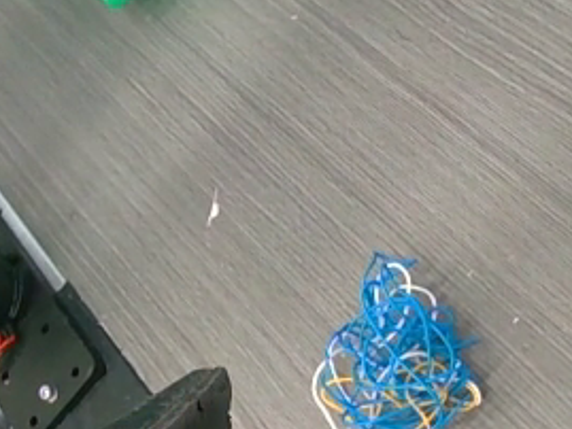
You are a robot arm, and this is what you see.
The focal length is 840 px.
Input: Along the viewing direction, how far away is the surface at (45, 306) in m? Return JSON.
Output: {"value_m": 0.540}
Input: The surface at (256, 86) is how far from the camera in m? Return JSON.
Output: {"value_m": 0.520}
Input: Work out how far the surface at (392, 217) is from the surface at (45, 306). Answer in m. Return JSON.
Output: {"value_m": 0.232}
